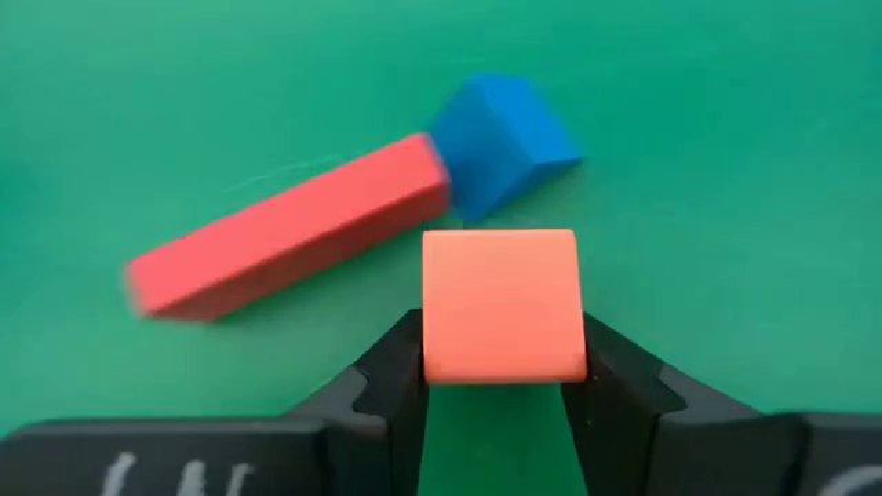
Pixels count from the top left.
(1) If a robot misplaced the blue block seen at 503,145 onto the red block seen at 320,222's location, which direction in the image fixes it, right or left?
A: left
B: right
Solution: B
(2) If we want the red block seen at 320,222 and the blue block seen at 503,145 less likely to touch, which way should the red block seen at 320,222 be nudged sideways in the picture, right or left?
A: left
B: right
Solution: A
